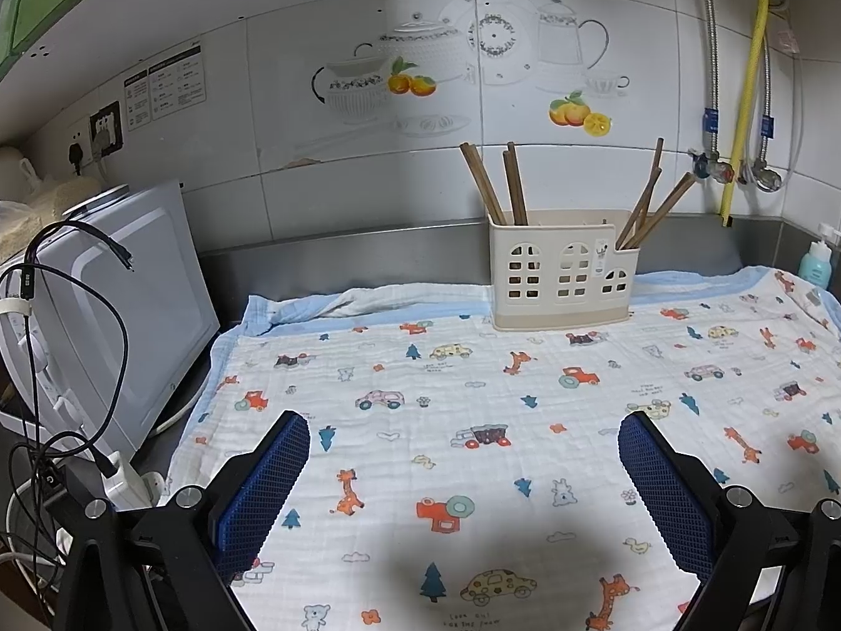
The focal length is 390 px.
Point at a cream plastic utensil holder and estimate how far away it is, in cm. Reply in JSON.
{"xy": [558, 271], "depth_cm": 45.9}
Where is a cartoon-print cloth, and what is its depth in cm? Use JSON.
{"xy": [464, 520], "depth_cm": 26.7}
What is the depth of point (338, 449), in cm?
33.3
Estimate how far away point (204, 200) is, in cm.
49.3
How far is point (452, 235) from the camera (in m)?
0.543
